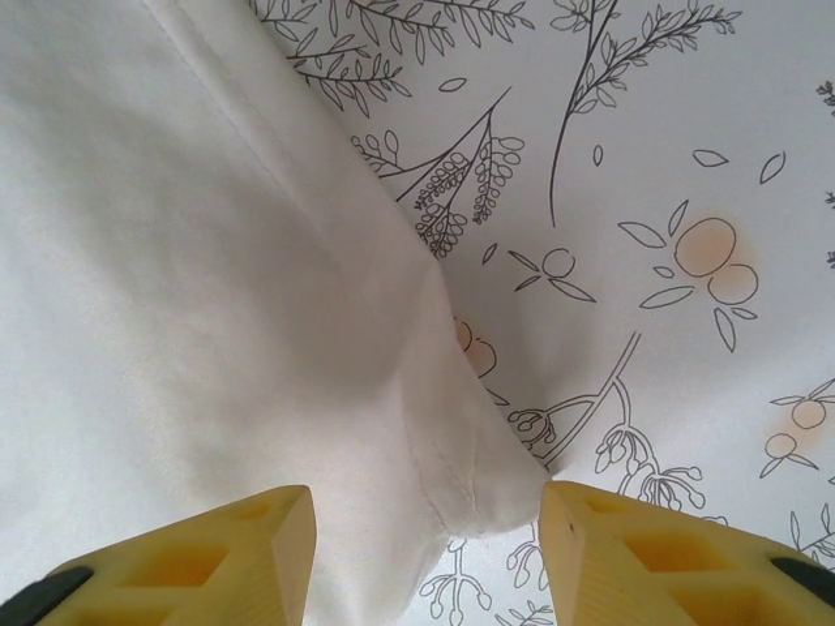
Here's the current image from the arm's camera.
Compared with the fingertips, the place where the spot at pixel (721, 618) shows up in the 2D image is lower.
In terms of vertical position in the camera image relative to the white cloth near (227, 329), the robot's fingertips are further down.
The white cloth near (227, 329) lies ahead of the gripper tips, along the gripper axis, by 38 mm.
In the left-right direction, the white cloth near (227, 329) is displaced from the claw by 46 mm to the left.
